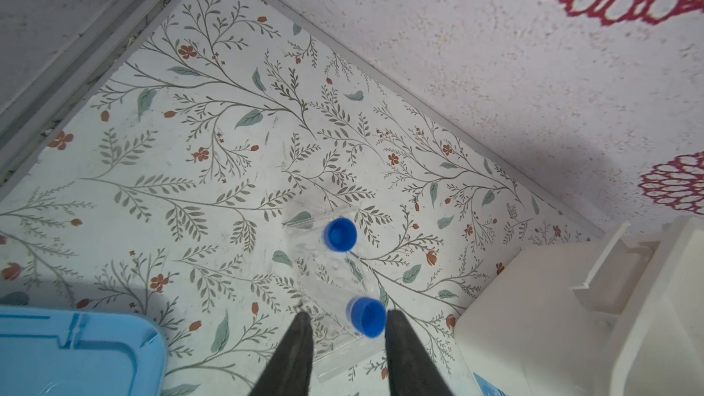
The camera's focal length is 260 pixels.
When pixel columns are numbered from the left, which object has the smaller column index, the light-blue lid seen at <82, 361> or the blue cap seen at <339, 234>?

The light-blue lid.

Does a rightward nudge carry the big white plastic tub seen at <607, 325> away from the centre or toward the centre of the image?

Away from the centre.

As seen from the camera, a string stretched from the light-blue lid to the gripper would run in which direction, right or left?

Right.

